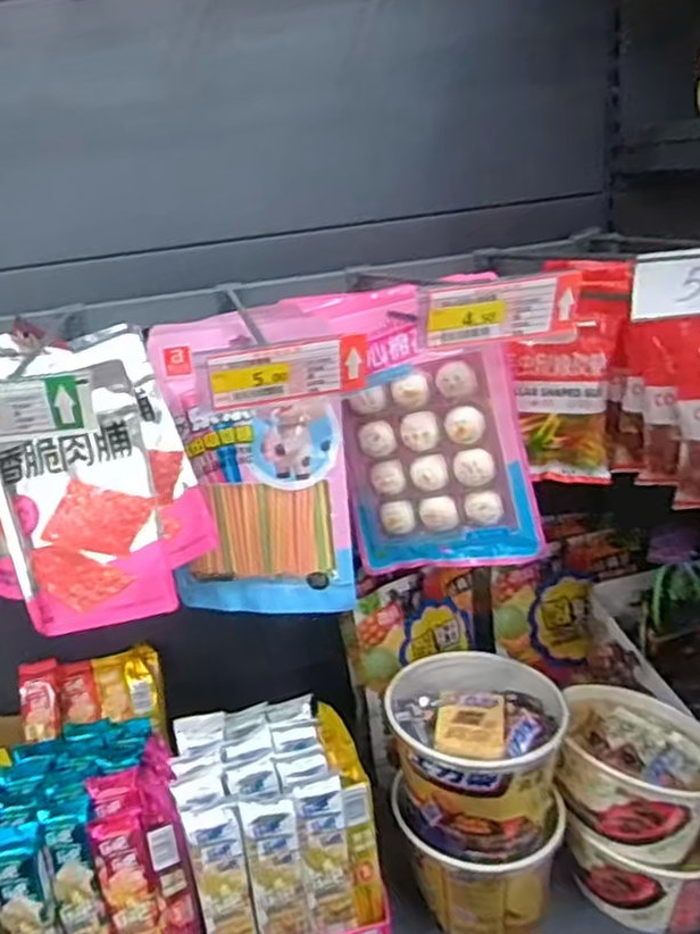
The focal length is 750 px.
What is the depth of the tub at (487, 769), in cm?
67.5
